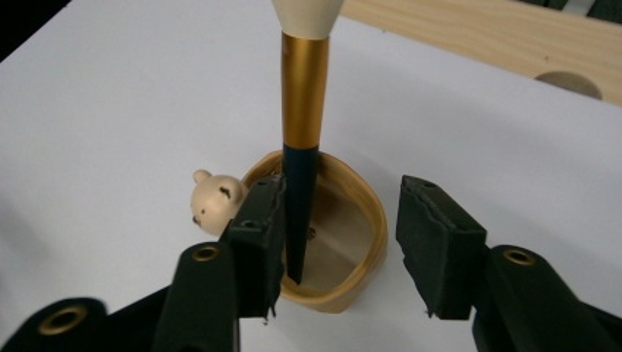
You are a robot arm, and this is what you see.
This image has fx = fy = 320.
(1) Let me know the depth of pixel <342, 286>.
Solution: Pixel <342, 286> sits about 138 millimeters away.
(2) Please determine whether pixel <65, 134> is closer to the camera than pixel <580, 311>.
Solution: no
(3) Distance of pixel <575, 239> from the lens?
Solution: 188 millimeters.
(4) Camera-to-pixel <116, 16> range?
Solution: 381 millimeters or so.
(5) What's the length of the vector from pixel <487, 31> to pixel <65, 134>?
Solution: Just about 422 millimeters.
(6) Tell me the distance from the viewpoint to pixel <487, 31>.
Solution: 286 millimeters, roughly.
